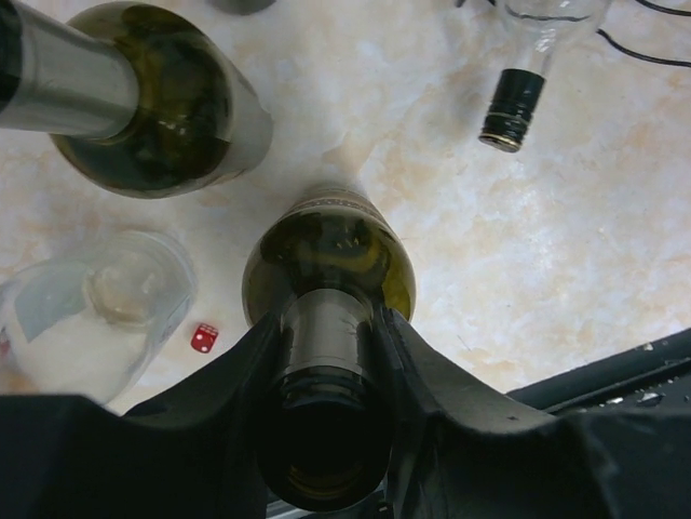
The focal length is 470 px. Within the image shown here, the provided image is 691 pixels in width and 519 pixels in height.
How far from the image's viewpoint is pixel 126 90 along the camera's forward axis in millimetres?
134

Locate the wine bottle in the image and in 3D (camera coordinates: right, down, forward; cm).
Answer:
(329, 254), at (-0.6, -0.2, 16.7)

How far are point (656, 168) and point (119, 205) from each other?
0.434m

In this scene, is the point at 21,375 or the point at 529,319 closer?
the point at 21,375

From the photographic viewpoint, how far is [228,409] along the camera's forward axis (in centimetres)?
7.3

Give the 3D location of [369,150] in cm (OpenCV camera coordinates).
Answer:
(1.9, -8.5, 36.7)

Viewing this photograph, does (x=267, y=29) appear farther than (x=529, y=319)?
No

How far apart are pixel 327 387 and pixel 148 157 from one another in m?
0.112

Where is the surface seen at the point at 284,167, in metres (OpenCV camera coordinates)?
(-0.048, -0.072, 0.366)

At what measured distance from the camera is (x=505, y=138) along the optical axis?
306 mm

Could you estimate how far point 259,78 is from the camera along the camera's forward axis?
35.1cm

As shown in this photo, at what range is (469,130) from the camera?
368mm

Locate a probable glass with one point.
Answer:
(99,308)

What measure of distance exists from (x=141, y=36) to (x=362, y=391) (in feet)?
0.457

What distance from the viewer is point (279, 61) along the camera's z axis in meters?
0.349

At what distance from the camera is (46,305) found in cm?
23.3

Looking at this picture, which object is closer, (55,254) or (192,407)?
(192,407)

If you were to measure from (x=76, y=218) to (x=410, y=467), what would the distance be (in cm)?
36.3

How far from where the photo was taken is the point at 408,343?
0.114 metres
